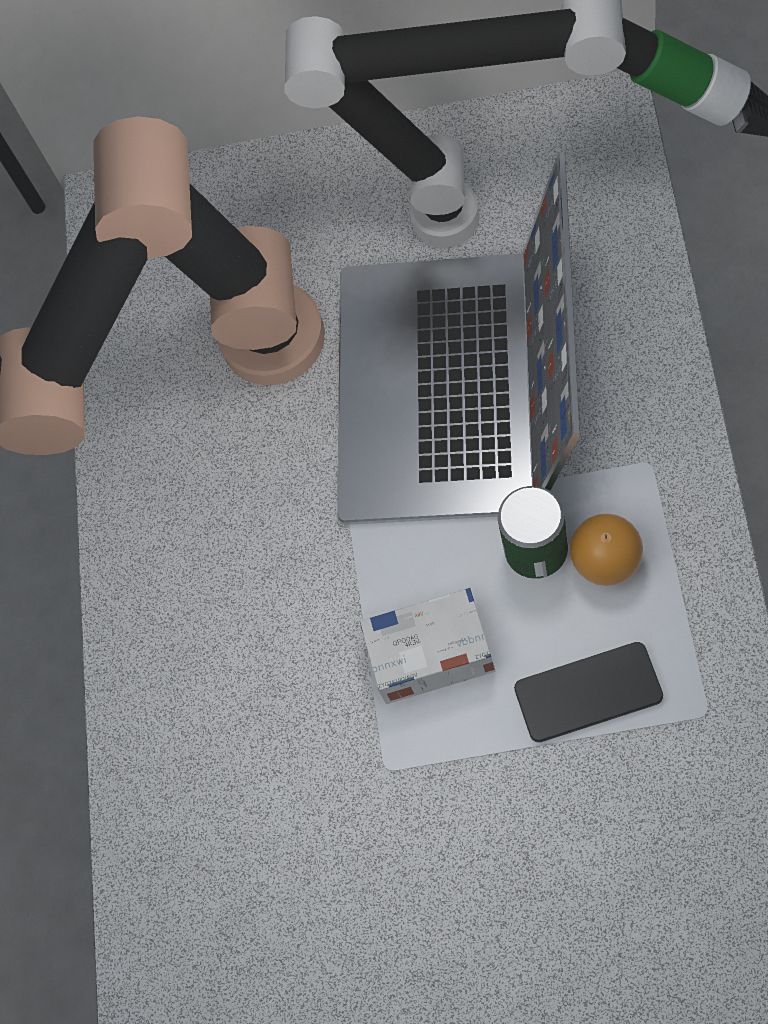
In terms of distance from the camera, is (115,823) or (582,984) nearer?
(582,984)

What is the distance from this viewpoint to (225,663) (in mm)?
1834

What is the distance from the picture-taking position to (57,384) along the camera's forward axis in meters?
1.722

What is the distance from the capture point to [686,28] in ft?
9.661

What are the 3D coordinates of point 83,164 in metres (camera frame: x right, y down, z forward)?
(-0.407, -0.471, 2.118)

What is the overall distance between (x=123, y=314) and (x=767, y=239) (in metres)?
1.262

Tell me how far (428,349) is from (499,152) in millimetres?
307

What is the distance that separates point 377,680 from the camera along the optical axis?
5.684 ft

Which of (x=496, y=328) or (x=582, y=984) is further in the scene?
(x=496, y=328)

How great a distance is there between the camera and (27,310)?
2.922 m

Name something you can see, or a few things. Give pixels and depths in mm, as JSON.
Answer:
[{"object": "box", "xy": [427, 646], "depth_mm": 1739}, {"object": "phone", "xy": [588, 692], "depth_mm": 1747}]

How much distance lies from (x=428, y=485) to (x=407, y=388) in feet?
0.438

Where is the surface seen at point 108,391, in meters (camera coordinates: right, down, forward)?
(-0.352, -0.154, 1.996)

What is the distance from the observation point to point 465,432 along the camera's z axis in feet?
6.180

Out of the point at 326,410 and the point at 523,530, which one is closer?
the point at 523,530

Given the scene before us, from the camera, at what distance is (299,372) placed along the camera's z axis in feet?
6.405

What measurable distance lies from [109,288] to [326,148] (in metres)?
0.526

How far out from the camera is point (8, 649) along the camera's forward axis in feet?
8.755
